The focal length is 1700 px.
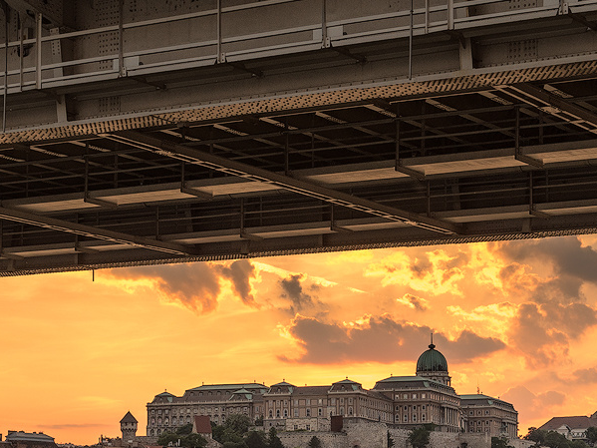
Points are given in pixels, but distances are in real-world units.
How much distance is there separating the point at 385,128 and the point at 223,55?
521cm

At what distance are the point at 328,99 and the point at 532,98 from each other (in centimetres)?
295

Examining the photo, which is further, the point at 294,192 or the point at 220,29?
the point at 294,192

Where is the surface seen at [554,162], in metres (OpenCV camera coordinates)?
(4.46, -1.08, 29.50)

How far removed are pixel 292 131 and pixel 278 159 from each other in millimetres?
2233

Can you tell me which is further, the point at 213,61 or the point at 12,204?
the point at 12,204

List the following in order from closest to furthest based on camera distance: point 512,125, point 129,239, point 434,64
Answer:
point 434,64
point 512,125
point 129,239

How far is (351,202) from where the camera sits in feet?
105

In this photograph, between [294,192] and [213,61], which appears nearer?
[213,61]

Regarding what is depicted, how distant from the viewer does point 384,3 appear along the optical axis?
2475cm

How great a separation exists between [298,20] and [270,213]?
1131cm

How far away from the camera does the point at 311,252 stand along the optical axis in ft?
124

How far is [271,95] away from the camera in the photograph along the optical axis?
2513cm

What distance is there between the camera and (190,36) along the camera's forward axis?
2660 cm

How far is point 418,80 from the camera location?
23.7 meters

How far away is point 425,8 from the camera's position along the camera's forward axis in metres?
23.8

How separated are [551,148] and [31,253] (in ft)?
50.5

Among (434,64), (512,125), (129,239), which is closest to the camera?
(434,64)

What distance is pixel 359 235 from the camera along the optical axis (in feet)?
121

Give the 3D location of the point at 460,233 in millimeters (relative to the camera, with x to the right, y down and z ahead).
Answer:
(3342, 203, 34891)

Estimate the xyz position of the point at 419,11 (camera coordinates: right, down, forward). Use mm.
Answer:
(1695, -2985, 23819)

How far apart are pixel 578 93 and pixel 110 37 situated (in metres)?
7.60

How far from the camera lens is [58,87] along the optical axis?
86.5 feet
